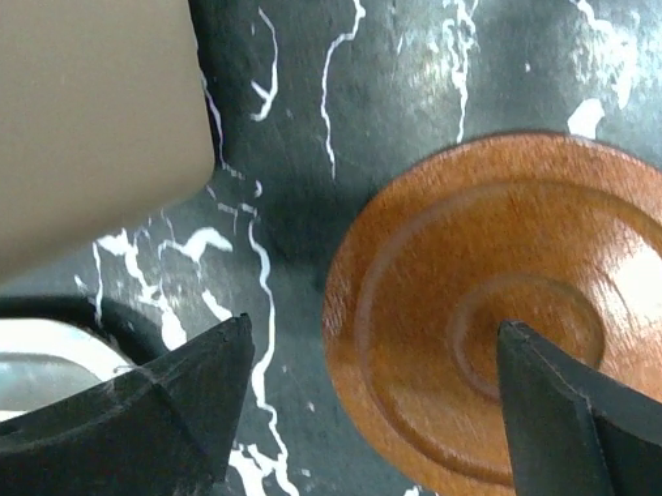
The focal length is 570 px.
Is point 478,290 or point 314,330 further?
point 314,330

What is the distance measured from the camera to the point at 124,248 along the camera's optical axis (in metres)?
0.184

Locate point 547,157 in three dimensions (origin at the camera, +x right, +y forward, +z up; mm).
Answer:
(50, 127, 21)

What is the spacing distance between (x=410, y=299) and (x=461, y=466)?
0.177 ft

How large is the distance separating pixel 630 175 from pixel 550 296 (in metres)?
0.036

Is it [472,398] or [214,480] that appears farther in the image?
[472,398]

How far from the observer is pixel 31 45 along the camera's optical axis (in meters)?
0.094

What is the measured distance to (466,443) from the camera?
15.8cm

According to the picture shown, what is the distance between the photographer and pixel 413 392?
0.521 feet

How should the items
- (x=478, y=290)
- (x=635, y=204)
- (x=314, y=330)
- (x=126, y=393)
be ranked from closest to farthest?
(x=126, y=393) < (x=635, y=204) < (x=478, y=290) < (x=314, y=330)

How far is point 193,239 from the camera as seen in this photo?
0.176 metres

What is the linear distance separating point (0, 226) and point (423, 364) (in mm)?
105

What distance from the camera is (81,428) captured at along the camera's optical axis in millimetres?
80

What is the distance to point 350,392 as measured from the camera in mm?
163

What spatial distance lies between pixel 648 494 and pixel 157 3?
0.129 meters

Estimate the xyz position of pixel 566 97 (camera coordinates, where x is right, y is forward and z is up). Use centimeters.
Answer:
(5.7, 13.3, 3.7)

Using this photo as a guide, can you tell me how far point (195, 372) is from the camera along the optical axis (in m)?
0.113

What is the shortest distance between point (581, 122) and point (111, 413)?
0.388ft

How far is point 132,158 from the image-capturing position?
0.392 feet

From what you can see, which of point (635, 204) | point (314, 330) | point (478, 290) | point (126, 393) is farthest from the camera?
point (314, 330)

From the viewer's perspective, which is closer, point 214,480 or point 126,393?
point 126,393

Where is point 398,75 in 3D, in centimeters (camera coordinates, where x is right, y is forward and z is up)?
(1.8, 14.4, 4.4)

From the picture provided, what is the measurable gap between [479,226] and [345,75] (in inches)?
2.06
